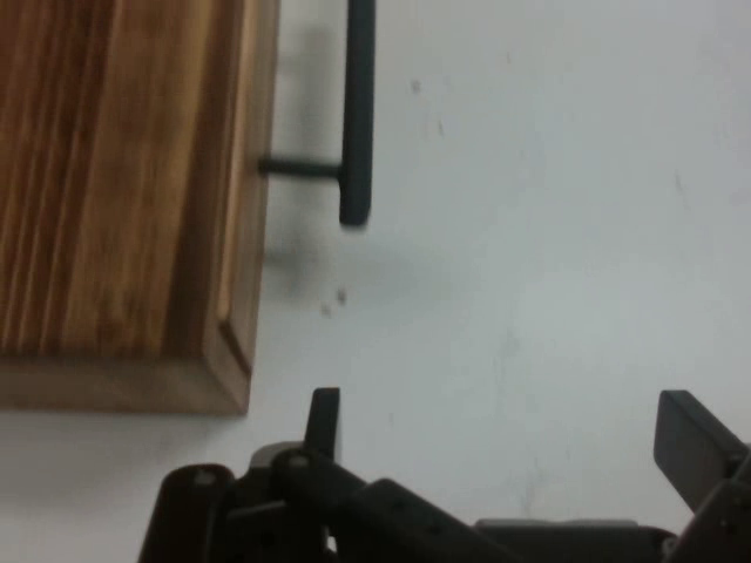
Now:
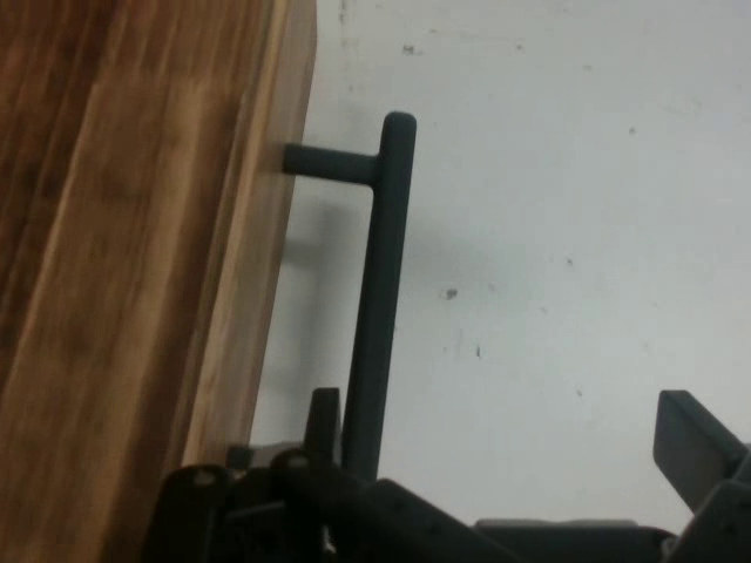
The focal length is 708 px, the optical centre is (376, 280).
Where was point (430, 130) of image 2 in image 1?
out of view
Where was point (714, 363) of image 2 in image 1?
[625, 132]
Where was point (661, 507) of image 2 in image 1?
[590, 234]
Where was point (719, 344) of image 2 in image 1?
[628, 118]
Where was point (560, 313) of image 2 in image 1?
[503, 104]
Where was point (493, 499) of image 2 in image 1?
[461, 237]
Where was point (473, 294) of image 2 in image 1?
[434, 95]
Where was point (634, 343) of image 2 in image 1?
[562, 122]
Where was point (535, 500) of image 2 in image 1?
[494, 236]
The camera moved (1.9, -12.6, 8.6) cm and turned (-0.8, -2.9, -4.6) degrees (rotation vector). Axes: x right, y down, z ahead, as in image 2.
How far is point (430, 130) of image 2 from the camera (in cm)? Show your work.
Same point in image 1: out of view, so can't triangulate
Depth by eye ≈ 38.8 cm
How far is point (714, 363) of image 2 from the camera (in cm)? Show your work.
Same point in image 1: (625, 132)
Lens distortion: small
With the camera's turn undone = (625, 132) rotated by (0.8, 2.9, 4.6) degrees = (679, 141)
Parallax in y = 141 - 363 = -222 px
Pixels from centre = 141 - 280 = -139 px
Depth = (focal length × move down - pixels from centre × move ahead) / parallax = (708 × (-12.6) - (-139) × 8.6) / (-222) = (-8920.8 - (-1195.4)) / (-222) = -7725.4 / (-222) = 34.8 cm
